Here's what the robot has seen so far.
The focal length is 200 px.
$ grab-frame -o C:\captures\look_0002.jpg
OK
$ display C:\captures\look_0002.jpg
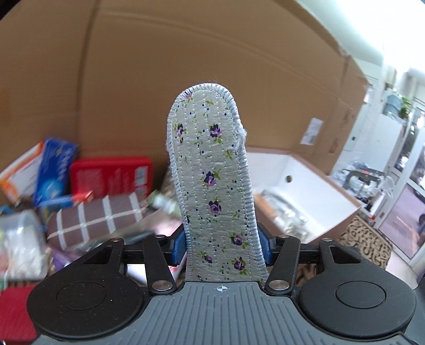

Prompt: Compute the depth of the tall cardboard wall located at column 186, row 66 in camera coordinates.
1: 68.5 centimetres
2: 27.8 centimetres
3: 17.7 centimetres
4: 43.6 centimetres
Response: 2

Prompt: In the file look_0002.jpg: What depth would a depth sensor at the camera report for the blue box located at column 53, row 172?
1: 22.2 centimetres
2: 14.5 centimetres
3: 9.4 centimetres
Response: 1

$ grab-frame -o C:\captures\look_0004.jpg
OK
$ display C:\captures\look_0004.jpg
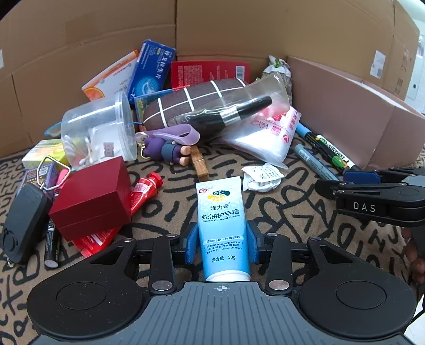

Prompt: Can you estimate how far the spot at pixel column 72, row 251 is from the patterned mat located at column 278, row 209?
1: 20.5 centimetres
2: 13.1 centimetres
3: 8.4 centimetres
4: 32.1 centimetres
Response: 1

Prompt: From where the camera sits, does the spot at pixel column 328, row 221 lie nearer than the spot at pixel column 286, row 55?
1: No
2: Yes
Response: 2

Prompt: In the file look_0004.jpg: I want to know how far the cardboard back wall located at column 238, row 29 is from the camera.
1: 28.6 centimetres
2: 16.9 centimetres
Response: 1

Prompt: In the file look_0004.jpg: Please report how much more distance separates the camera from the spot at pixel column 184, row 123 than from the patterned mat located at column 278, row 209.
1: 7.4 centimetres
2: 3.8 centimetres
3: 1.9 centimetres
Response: 2

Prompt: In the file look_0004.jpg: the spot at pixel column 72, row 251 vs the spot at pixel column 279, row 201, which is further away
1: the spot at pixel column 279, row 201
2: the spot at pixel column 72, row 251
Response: 1

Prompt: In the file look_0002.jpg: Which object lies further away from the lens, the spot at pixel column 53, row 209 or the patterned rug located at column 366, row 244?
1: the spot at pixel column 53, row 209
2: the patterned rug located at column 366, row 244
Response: 2

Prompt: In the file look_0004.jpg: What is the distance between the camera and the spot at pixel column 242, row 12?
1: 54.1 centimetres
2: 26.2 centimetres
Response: 2

